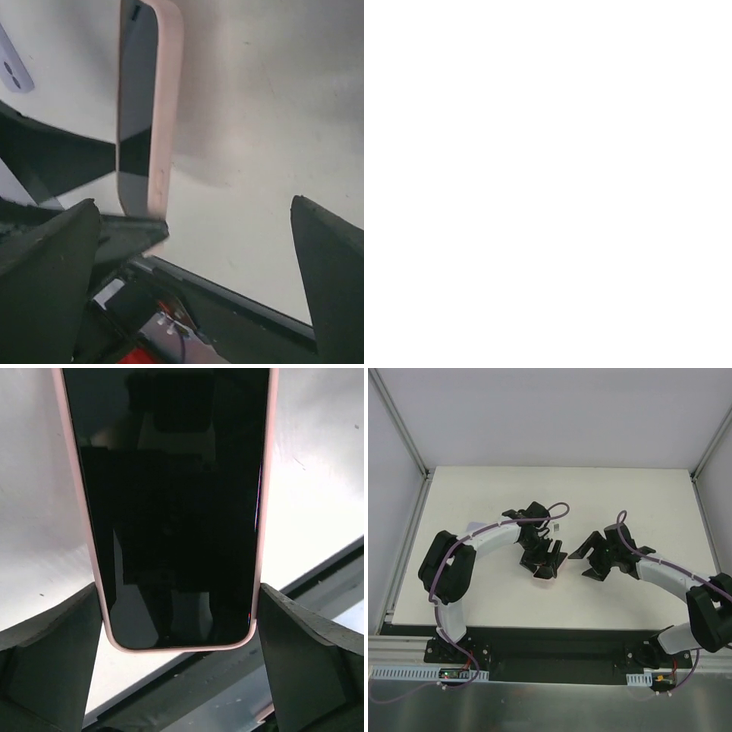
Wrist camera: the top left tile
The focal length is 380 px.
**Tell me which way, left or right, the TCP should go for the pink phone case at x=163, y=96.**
Left

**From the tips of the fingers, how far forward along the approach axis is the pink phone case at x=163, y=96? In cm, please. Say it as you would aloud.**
Six centimetres

